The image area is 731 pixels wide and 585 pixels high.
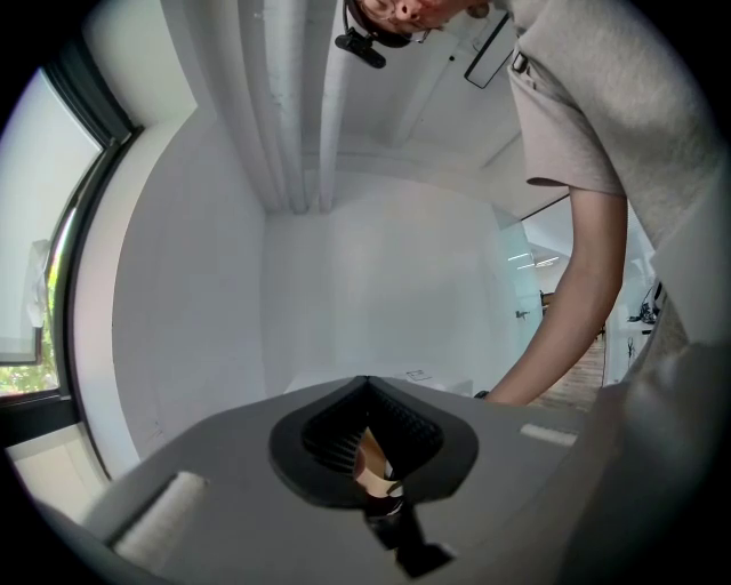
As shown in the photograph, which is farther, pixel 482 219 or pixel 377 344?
pixel 482 219

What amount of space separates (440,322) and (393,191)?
119.7cm

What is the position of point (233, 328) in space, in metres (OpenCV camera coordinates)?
(-0.654, 0.184, 0.731)

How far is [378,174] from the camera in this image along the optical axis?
137.9cm

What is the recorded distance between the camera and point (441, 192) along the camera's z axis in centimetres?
148.7

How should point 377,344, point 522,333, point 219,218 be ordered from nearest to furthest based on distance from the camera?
1. point 219,218
2. point 377,344
3. point 522,333

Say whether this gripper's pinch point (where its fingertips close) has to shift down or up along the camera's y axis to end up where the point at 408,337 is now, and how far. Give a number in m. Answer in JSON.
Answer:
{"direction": "down", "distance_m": 0.294}

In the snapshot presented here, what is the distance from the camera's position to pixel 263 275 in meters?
1.132

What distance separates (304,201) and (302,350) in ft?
3.479

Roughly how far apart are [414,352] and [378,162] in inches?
65.36

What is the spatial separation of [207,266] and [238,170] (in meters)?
0.542

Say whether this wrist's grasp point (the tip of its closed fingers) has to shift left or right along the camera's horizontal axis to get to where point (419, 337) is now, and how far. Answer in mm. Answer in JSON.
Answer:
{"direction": "right", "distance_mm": 414}

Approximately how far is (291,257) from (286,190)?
0.478 metres

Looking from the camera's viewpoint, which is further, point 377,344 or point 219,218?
point 377,344

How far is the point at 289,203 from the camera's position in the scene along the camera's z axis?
1158mm

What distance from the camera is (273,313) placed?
3.665 ft

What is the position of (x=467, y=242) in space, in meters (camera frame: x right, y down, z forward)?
(0.975, -0.464, 1.463)

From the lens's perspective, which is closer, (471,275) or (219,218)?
(219,218)

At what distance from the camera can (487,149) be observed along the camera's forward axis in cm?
119.4

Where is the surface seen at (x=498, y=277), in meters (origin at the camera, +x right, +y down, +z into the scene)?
(1.357, -0.148, 1.493)

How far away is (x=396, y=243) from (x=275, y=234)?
0.938m

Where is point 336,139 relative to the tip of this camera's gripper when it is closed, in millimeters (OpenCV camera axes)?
(-151, -819, 588)

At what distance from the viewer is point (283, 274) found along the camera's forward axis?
3.808 feet

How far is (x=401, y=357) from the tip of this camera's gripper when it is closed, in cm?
123.0

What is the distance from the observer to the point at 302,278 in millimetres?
1179

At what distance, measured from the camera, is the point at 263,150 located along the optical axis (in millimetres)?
688

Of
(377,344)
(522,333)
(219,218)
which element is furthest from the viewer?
(522,333)
